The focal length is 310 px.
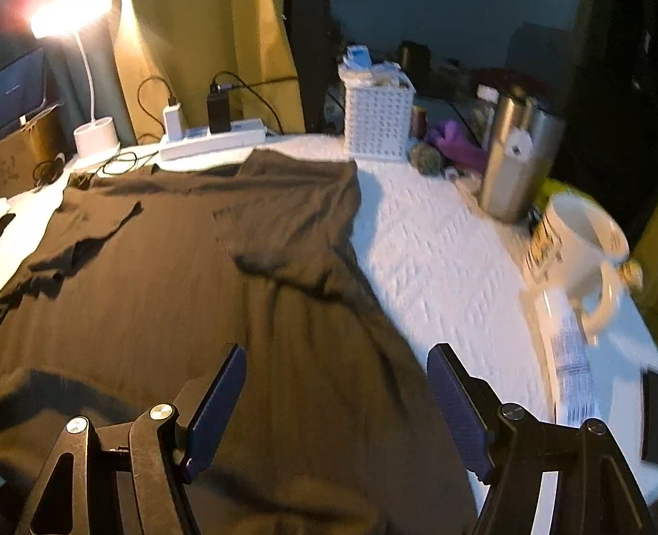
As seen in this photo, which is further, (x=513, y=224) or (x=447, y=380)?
(x=513, y=224)

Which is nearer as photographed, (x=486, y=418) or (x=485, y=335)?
(x=486, y=418)

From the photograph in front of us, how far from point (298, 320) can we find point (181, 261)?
0.138 metres

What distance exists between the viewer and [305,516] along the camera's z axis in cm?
12.7

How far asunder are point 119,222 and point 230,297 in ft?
0.674

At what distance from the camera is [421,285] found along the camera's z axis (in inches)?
10.50

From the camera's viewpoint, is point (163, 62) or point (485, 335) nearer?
point (485, 335)

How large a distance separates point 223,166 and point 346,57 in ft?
0.768

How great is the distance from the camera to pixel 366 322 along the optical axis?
8.82 inches

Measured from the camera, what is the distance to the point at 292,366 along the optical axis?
206 mm

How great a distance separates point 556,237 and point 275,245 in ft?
0.844

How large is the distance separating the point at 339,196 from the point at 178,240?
0.183 m

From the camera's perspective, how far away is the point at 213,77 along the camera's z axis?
44.6cm

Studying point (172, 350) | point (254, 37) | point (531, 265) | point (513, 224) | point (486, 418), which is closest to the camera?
point (486, 418)

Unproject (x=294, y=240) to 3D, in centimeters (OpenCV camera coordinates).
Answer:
(-3.2, -2.5, 28.8)

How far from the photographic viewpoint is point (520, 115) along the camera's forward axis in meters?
0.242

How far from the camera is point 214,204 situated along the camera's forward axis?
13.76 inches

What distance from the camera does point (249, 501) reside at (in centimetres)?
13.4

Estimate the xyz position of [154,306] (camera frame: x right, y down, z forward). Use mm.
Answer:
(-153, 33, 242)

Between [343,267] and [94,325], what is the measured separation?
231 millimetres

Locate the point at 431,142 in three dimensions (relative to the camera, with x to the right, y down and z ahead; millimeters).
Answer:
(161, -199, 449)

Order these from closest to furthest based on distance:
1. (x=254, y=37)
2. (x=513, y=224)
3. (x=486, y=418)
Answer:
(x=486, y=418)
(x=513, y=224)
(x=254, y=37)

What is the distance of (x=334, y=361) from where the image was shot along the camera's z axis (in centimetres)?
20.7
